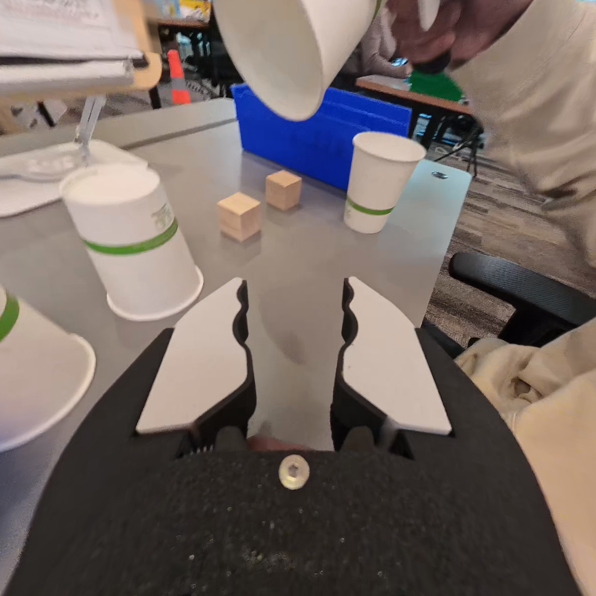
Operator: Determine the distance from the blue bin near 322,138 to the chair armrest near 516,290. Round it. Write numbers in words.
Robot: Thirty-nine centimetres
Operator: Which one is closer to the lens, the blue bin near 322,138 or the surface at 16,73, in this image?
Robot: The surface at 16,73
Operator: Looking at this photo, what's the depth of the surface at 232,337? Round it. Write numbers in words.
Robot: Nine centimetres
Operator: Say how much deeper the chair armrest near 516,290 sits than the surface at 559,504. Round it. Write numbers in words.
Robot: Nineteen centimetres
Operator: Can you measure the surface at 456,262 to the surface at 576,443? Round it. Write numbers in words.
Robot: Twenty-eight centimetres
